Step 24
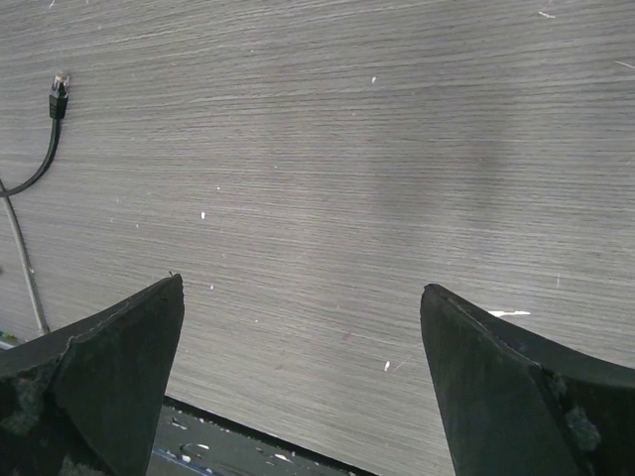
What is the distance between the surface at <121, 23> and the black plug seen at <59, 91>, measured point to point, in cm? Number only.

9.6

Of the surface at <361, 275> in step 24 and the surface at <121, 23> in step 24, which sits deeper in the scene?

surface at <121, 23> in step 24

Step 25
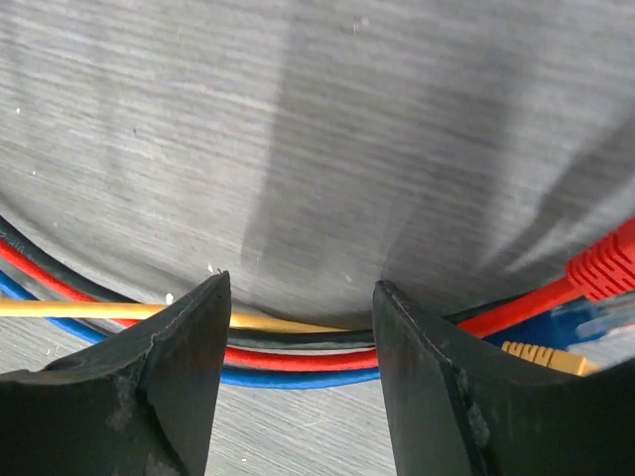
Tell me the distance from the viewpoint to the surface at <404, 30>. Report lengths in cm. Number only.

11.7

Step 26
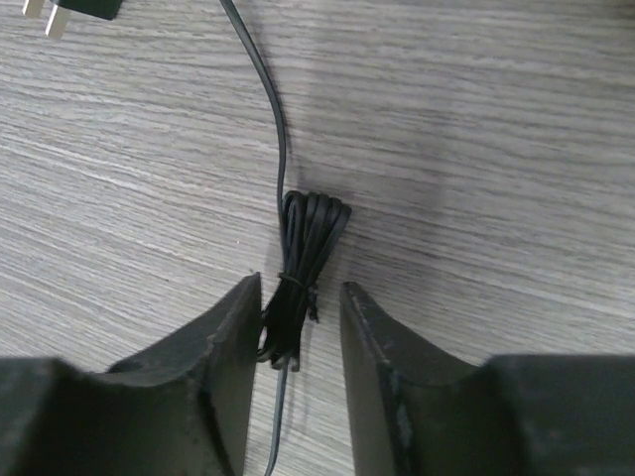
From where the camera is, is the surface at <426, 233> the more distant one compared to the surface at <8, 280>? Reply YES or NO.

NO

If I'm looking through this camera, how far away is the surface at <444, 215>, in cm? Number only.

13.6

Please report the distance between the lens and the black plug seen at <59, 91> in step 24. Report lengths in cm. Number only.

38.7

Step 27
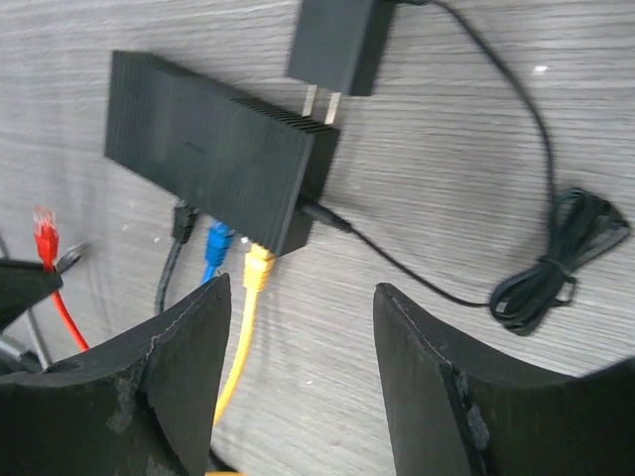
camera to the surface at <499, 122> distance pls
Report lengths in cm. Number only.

17.8

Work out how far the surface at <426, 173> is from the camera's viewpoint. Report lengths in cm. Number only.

19.8

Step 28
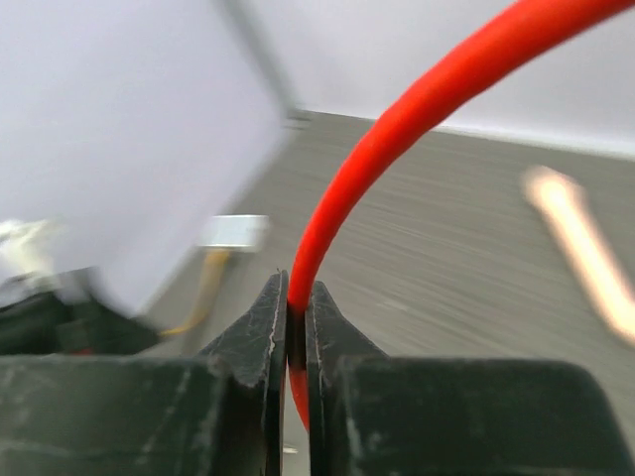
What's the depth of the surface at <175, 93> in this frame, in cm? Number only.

79.5

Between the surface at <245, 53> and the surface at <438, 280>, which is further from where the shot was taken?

surface at <245, 53>

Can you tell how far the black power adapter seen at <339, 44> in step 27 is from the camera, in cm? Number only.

17.7

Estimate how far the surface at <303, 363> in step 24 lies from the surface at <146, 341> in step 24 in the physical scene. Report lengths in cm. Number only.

23.9

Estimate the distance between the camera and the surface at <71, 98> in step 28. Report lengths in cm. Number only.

66.6

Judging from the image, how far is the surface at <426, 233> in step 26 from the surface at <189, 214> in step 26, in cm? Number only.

9.1

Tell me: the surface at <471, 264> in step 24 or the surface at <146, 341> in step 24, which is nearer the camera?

surface at <146, 341> in step 24

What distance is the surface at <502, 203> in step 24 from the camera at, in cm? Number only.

25.2

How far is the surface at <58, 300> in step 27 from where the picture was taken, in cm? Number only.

34.0

